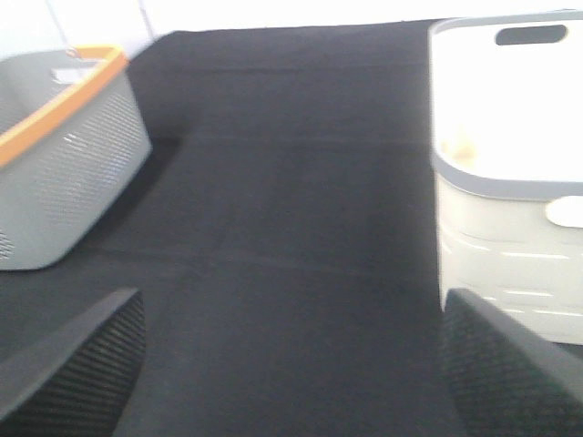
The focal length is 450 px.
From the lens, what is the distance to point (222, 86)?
3.328 feet

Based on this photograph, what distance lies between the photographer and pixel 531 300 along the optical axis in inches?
16.08

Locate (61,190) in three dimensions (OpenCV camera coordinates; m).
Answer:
(-0.300, -0.016, 0.598)

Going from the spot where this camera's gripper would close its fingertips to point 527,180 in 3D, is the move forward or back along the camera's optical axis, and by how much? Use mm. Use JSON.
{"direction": "forward", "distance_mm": 202}

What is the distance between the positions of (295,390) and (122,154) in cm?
45.5

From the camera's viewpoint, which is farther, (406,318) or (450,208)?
(406,318)

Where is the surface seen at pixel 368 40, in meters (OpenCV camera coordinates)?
(0.183, -0.388, 1.095)

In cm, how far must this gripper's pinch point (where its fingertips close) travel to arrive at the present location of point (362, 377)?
36.5

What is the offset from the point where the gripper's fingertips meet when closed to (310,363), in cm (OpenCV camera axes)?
(1.9, 13.4, 35.0)

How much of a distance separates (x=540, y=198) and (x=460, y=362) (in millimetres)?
261

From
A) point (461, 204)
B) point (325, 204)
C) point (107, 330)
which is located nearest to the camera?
point (107, 330)

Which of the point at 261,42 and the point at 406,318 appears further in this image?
the point at 261,42

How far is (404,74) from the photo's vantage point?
935mm

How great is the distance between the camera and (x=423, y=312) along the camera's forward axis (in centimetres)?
49.6

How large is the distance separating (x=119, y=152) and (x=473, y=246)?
53.8 cm

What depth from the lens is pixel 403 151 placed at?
2.396 ft

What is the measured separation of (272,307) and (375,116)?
1.453 feet

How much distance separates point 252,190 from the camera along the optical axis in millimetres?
707

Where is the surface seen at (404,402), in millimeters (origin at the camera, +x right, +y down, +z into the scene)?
(105, 185, 426)

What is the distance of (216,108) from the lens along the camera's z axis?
93.9 centimetres

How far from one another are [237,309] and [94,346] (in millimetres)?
454

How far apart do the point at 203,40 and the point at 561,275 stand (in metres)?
1.120

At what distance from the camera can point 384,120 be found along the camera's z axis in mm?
809

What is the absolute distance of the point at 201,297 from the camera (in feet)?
1.829

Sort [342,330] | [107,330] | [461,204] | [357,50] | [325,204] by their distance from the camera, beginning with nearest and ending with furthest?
[107,330] → [461,204] → [342,330] → [325,204] → [357,50]

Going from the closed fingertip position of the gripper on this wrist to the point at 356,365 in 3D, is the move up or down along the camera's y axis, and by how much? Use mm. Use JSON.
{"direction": "down", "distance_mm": 133}
